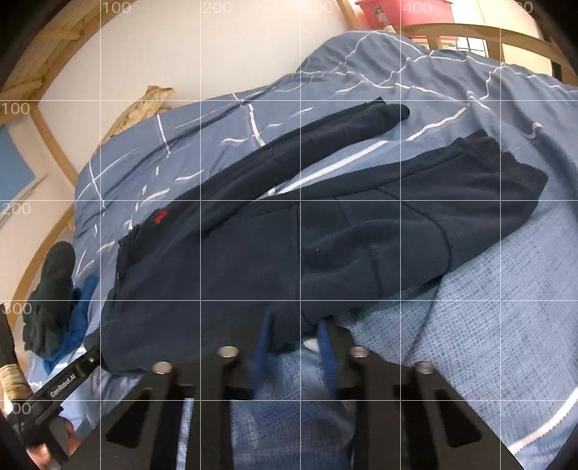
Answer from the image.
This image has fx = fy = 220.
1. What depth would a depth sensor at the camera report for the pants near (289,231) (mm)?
174 millimetres
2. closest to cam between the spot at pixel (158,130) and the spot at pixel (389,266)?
the spot at pixel (389,266)
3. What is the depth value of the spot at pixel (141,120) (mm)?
617 millimetres
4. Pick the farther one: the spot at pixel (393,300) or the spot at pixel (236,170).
the spot at pixel (236,170)
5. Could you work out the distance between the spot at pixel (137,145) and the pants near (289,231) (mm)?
813 millimetres
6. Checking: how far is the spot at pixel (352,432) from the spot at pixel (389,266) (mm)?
85 millimetres
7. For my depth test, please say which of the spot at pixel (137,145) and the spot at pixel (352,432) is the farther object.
the spot at pixel (137,145)
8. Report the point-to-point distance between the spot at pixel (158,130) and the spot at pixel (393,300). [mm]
907 millimetres
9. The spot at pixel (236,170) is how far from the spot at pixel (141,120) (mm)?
712 millimetres
